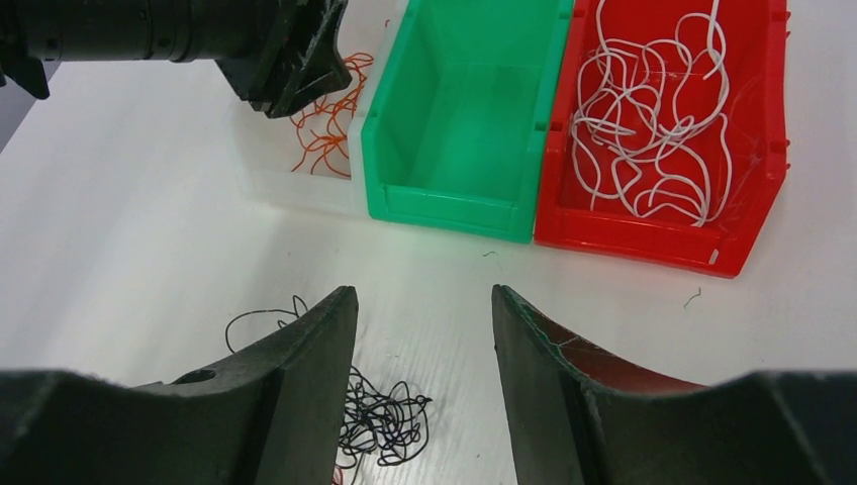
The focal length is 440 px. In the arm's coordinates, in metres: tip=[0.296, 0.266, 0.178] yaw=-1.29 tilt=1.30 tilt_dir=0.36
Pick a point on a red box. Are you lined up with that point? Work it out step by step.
Red box: pixel (709, 248)
Spot straight below the gripper: (486, 361)
Offset right in the image ≈ 0.138 m
Offset up in the image ≈ 0.054 m
Image right, in the arm's axes = (cos(yaw), sin(yaw)) = (cos(-1.29), sin(-1.29)) = (0.277, -0.961)
Image up, in the arm's axes = (-sin(yaw), cos(yaw)) = (0.961, 0.277)
Move = offset right × image right + offset up × image up = 0.138 × (0.277, -0.961) + 0.054 × (0.961, 0.277) = (0.090, -0.118) m
Target = tip + move = (0.296, 0.266) + (0.090, -0.118) = (0.386, 0.148) m
Length of the move = √(0.090² + (-0.118)²) = 0.148 m
Lined up (within 0.02 m)? 0.148 ≥ 0.02, so no
